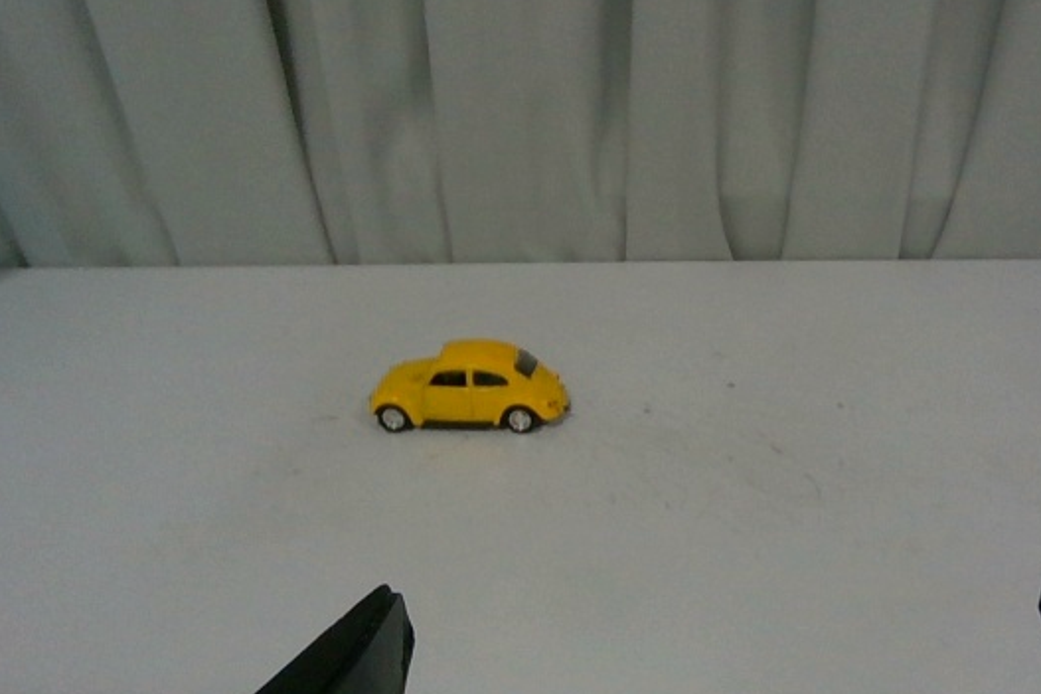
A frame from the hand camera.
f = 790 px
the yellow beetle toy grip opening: 5.0cm.
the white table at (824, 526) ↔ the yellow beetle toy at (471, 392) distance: 21.6cm.
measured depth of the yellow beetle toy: 45.4cm.
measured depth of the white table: 44.5cm.
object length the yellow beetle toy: 11.0cm.
